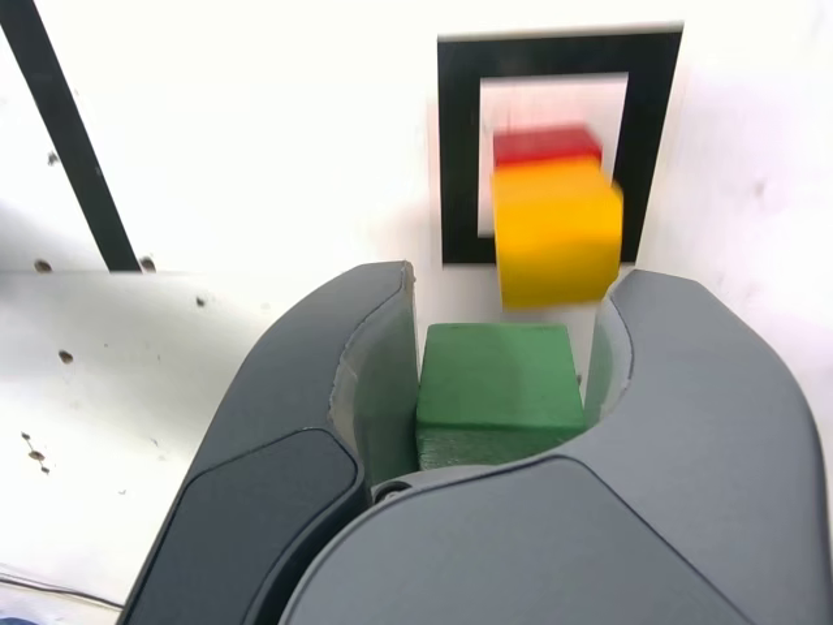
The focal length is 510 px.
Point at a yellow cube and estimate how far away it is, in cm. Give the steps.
Pixel: (557, 241)
Endpoints: (496, 237), (621, 227)
Apparent span = √((621 − 496)² + (237 − 227)²) = 125 px
Real span ≈ 3.9 cm
Distance from the camera = focal length × real span / apparent span = 510 × 3.9 / 125 = 15.9 cm
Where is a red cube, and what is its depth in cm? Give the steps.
Pixel: (544, 143)
Endpoints: (493, 146), (600, 144)
Apparent span = √((600 − 493)² + (146 − 144)²) = 107 px
Real span ≈ 4.1 cm
Distance from the camera = focal length × real span / apparent span = 510 × 4.1 / 107 = 19.5 cm
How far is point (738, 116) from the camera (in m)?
0.215
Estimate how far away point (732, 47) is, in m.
0.201
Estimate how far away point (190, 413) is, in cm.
34.4
